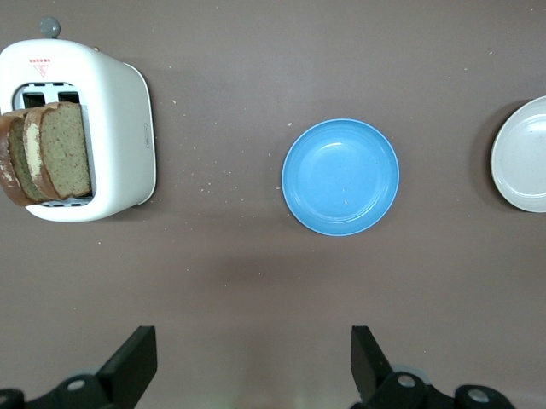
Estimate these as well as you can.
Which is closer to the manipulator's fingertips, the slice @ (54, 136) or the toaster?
The slice
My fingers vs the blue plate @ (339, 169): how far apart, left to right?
Right by 119 mm
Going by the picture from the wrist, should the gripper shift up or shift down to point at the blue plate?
Up
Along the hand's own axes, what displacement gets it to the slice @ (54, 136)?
Left by 228 mm / up by 122 mm / forward by 197 mm
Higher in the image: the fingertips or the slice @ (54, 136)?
The slice @ (54, 136)
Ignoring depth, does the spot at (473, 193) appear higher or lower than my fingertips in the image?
Higher
